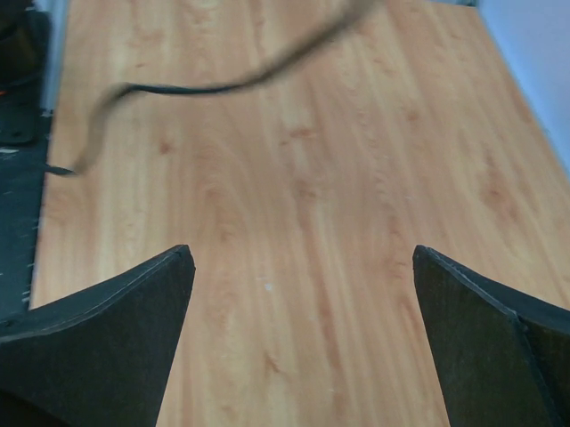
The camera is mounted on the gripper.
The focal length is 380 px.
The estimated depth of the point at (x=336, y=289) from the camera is 408 mm.
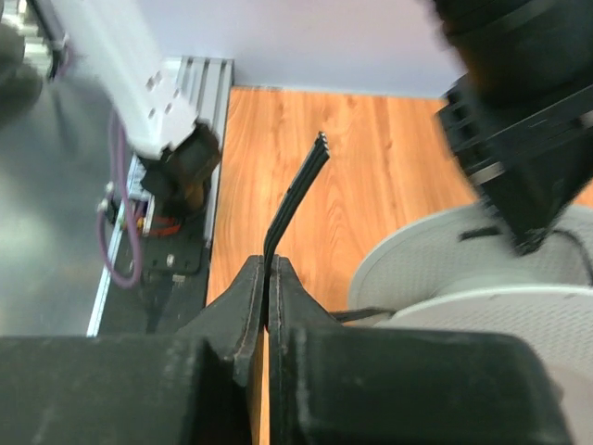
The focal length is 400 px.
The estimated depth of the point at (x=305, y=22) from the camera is 635 mm.
